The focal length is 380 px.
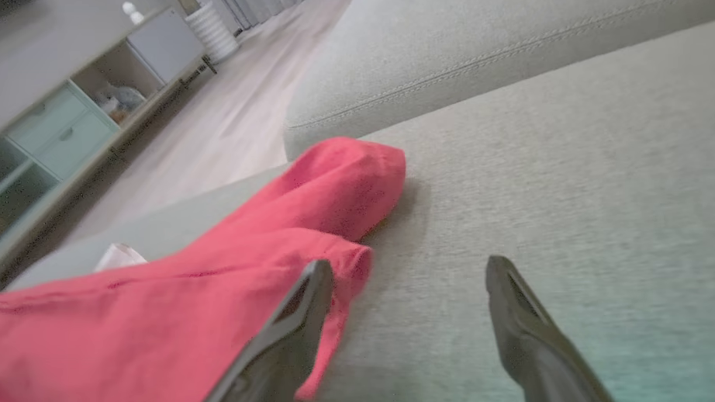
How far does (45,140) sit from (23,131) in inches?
3.45

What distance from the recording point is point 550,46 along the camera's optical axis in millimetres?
354

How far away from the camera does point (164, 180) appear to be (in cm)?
181.1

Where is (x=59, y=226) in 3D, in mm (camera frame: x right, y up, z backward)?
(-1550, -137, -2148)

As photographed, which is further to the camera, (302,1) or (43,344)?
(302,1)

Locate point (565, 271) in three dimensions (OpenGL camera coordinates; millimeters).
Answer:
(73, -24, -124)

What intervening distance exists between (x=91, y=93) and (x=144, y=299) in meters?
2.825

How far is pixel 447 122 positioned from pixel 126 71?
2.849 m

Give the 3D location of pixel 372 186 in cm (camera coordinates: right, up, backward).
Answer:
(0.7, 0.7, -18.3)

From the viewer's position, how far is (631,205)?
13.1cm

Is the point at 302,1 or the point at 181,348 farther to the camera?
the point at 302,1

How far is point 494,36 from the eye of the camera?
1.267ft

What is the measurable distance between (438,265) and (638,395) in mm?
82

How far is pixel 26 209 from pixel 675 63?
7.893 feet

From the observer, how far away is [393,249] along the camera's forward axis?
0.578ft

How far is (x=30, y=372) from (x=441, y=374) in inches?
6.21

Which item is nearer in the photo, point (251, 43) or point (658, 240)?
point (658, 240)

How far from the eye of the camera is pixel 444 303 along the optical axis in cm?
14.0

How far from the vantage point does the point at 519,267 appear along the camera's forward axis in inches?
5.32

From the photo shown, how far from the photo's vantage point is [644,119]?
16.2 centimetres

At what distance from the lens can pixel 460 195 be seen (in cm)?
18.2

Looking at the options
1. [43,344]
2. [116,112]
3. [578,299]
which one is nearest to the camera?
[578,299]

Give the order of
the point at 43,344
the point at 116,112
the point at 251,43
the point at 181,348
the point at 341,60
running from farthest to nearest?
the point at 251,43, the point at 116,112, the point at 341,60, the point at 43,344, the point at 181,348
